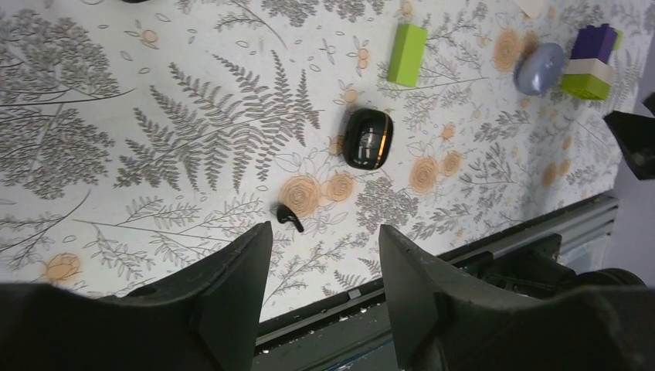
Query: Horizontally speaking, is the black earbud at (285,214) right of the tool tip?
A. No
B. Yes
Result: A
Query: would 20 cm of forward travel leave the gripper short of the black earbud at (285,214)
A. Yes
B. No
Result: B
